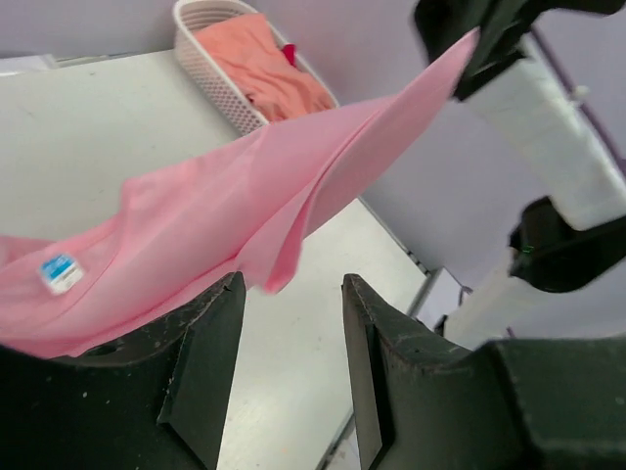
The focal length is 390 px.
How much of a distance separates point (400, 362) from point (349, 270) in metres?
0.674

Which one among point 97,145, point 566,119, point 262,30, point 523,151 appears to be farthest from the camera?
point 262,30

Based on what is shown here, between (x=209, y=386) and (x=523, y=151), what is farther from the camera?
(x=523, y=151)

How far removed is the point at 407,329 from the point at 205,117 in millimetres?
702

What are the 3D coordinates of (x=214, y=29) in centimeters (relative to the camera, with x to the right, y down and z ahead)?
(-17.8, -40.9, 74.7)

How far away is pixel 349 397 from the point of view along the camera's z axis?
1.972 feet

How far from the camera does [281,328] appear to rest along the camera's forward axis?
593 mm

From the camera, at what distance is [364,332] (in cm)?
9.6

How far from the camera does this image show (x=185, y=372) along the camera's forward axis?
8.3 centimetres

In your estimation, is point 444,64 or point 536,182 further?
point 536,182

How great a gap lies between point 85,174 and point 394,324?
1.850ft

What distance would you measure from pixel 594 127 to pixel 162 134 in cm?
69.4

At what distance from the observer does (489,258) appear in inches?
32.58

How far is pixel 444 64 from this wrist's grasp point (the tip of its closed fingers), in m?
0.110

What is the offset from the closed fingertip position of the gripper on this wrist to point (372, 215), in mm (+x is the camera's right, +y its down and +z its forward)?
(152, -67, 701)

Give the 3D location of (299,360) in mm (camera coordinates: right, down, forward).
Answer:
(-9, 185, 583)

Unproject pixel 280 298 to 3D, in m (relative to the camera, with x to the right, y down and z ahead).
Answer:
(-0.041, 0.095, 0.618)

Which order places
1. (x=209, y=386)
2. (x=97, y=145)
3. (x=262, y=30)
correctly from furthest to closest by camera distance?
(x=262, y=30), (x=97, y=145), (x=209, y=386)

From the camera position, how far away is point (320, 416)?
21.97 inches

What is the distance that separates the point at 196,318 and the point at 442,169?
775 mm

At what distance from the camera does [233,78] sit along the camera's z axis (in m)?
0.700

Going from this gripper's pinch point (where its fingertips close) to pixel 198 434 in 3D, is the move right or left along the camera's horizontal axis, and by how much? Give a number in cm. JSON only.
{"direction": "left", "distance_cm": 2.1}

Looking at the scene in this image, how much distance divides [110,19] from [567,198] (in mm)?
713

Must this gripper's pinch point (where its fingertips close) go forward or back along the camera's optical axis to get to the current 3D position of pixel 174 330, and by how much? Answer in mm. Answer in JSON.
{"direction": "back", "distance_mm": 61}

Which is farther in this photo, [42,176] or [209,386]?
[42,176]

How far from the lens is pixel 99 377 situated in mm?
49

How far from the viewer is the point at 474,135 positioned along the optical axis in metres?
0.724
